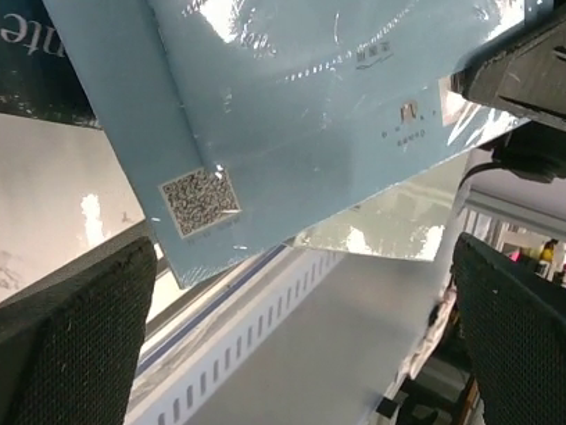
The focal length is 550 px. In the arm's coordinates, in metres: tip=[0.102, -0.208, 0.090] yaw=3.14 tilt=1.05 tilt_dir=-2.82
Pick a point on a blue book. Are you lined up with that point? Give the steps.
Blue book: at (219, 214)
Where the gripper would land, going straight down: (237, 214)
Gap right in the image ≈ -0.004 m
Gap up in the image ≈ 0.001 m
Image right, in the arm's axes = (cos(yaw), sin(yaw)) = (cos(3.14), sin(3.14)) = (-1.000, 0.002)
Image up, in the arm's axes = (-sin(yaw), cos(yaw)) = (-0.002, -1.000)
Move = gap right × image right + gap up × image up = -0.004 × (-1.000, 0.002) + 0.001 × (-0.002, -1.000) = (0.004, -0.001) m
Target = tip + move = (0.102, -0.208) + (0.004, -0.001) = (0.106, -0.209) m
Length of the move = √(0.004² + (-0.001)²) = 0.004 m
Lined up (within 0.02 m)? 0.004 < 0.02, so yes
